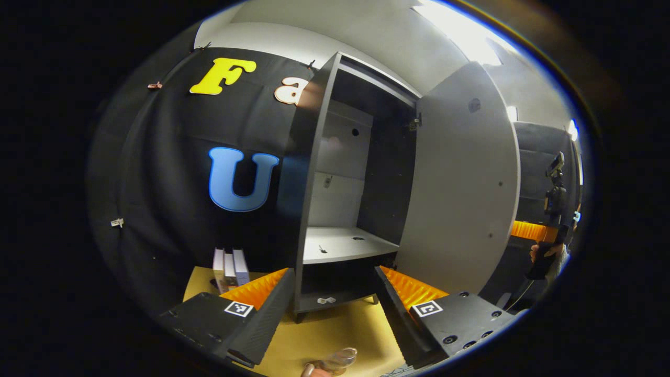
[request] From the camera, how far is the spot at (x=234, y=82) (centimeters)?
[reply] ~53.8cm
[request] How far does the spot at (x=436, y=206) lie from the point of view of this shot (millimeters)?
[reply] ~417mm
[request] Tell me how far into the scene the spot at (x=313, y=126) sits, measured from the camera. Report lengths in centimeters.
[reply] ~33.1cm
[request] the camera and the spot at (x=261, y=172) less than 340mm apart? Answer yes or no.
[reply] no
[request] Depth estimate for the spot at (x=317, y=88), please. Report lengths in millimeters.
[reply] ~376mm
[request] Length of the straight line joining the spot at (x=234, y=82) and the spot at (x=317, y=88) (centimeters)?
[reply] ~55.2cm
